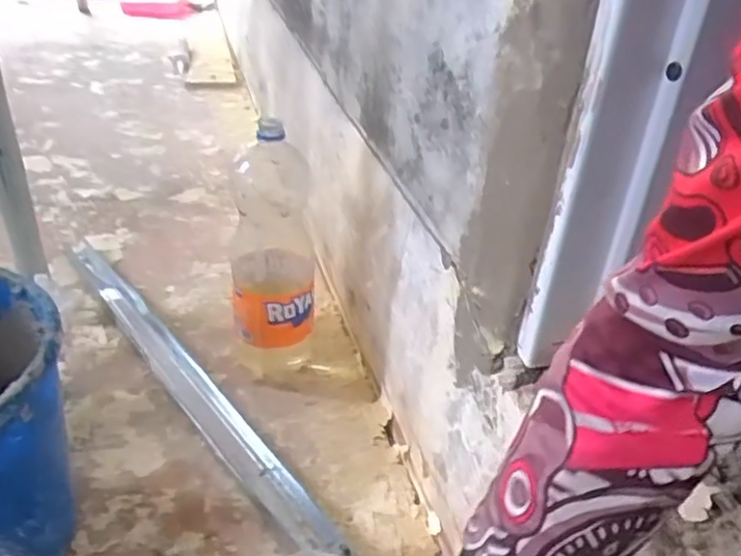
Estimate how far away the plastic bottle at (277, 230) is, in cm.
80.5
